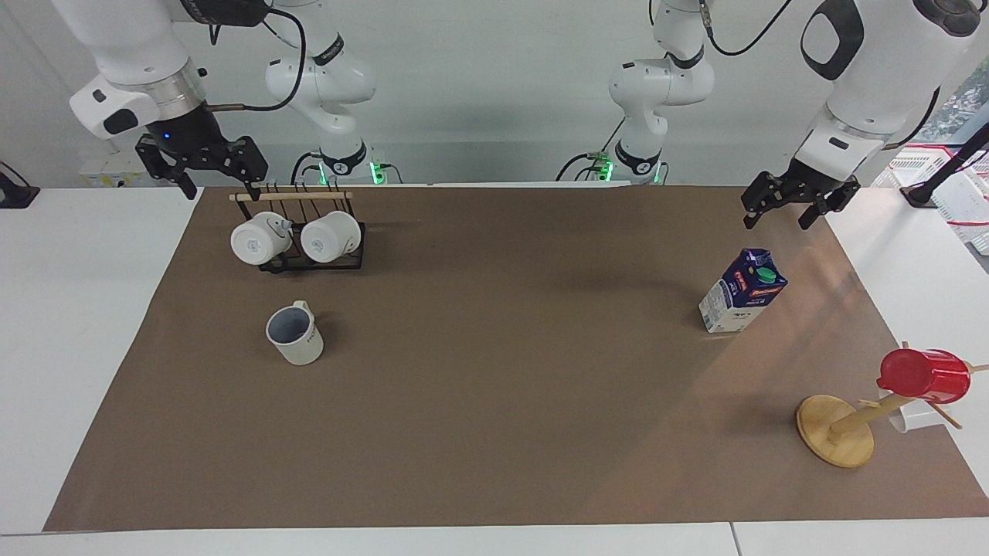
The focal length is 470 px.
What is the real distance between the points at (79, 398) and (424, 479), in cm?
67.5
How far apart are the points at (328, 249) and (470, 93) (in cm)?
100.6
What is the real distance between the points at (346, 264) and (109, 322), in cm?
49.0
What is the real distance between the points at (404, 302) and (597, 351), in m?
0.42
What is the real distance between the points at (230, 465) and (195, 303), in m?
0.38
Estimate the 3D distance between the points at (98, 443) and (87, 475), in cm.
5.4
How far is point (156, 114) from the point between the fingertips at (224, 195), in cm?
18.6
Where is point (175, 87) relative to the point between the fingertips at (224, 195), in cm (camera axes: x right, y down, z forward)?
4.9, -8.7, -18.0
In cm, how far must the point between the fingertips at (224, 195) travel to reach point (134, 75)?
23.0
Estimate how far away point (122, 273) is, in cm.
106.1
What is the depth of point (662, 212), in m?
1.20
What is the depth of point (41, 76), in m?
1.57
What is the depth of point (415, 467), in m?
0.83
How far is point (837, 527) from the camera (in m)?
0.79
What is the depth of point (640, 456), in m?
0.85
